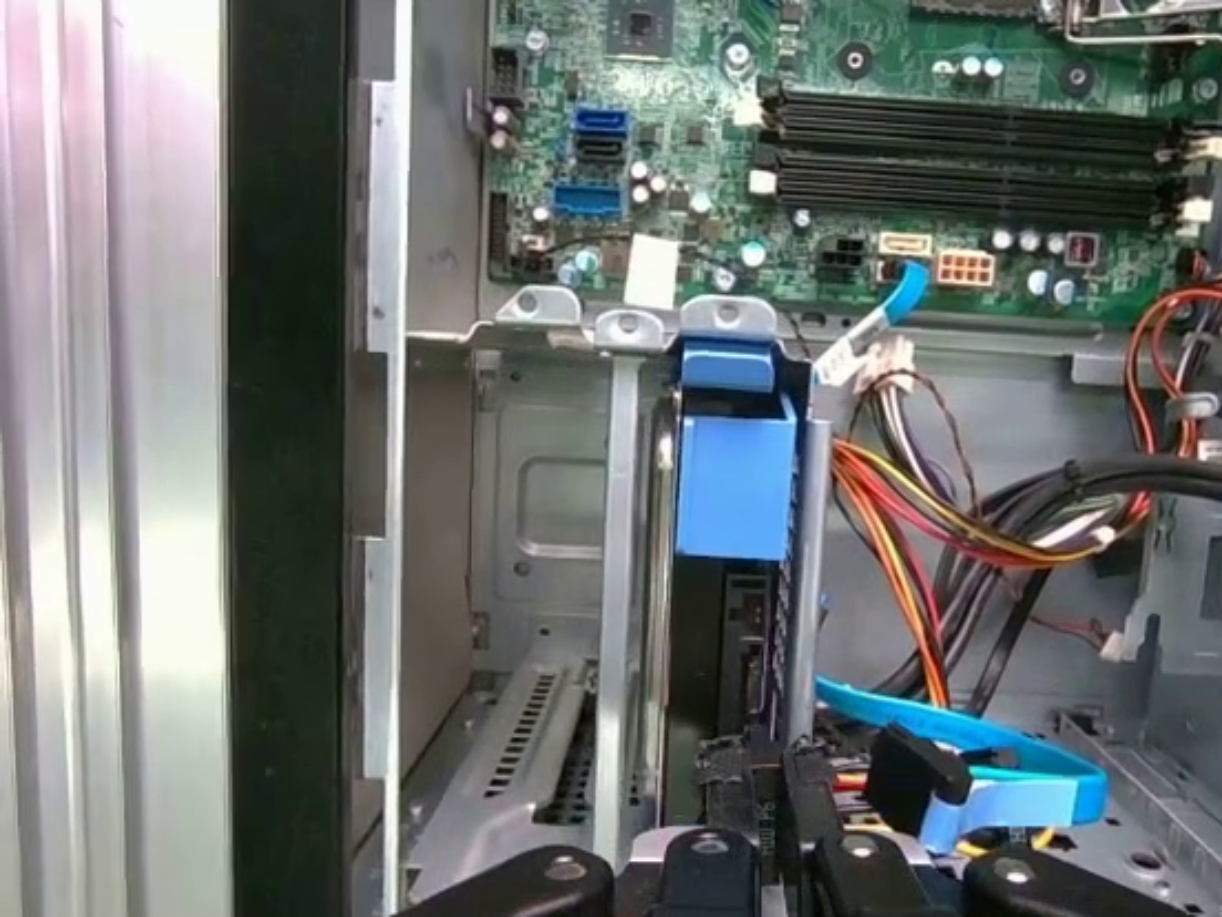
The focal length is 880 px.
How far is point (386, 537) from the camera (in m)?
0.153
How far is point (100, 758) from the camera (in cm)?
33.1
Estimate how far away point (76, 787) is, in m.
0.331
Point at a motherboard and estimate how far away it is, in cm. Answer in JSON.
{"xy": [820, 105], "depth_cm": 28.9}
